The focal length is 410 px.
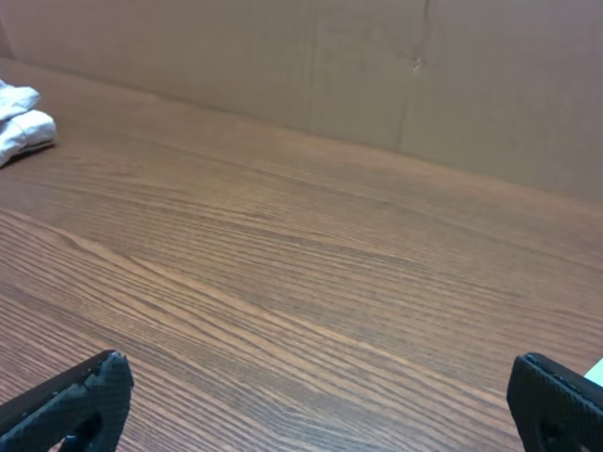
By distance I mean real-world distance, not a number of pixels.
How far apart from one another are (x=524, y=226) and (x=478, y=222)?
0.193 feet

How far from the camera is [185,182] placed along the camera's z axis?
49.8 centimetres

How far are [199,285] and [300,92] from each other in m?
0.39

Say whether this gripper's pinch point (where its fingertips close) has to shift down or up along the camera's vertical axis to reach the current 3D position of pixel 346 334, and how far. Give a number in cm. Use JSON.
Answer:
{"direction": "down", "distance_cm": 5.2}

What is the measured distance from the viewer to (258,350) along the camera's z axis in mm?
304

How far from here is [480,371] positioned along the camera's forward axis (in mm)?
301

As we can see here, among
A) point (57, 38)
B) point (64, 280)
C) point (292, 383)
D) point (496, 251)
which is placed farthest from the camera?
point (57, 38)

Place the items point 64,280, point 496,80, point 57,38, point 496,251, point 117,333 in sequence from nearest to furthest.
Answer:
1. point 117,333
2. point 64,280
3. point 496,251
4. point 496,80
5. point 57,38

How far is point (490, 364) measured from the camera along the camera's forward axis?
30.7cm

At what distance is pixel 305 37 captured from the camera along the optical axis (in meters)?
0.59

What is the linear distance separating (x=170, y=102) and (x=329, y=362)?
591 millimetres

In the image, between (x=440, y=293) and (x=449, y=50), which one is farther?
(x=449, y=50)

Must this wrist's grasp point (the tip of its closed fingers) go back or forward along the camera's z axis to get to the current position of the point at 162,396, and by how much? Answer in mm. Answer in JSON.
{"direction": "forward", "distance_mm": 174}

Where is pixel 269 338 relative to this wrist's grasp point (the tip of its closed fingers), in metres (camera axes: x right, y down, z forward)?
(-0.028, 0.052, 0.219)

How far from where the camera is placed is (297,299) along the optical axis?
350 mm

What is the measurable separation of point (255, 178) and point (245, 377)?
0.948ft

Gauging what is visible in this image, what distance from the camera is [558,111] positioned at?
50.3 centimetres

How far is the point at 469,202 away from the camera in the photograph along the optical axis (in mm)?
513

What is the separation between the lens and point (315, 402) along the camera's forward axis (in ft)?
0.89

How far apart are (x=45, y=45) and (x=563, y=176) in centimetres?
94.4

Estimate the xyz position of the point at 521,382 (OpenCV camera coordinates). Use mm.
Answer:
(49, 35, 88)

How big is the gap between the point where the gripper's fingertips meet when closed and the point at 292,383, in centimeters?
20.3

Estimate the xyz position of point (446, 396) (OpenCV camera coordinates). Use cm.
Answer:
(10.2, 12.0, 28.2)

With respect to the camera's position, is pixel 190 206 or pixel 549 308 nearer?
pixel 549 308

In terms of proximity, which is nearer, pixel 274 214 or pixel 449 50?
pixel 274 214

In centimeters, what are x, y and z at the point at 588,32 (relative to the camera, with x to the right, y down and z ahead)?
(33.2, -22.4, 45.0)

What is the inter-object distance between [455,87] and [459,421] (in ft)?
1.42
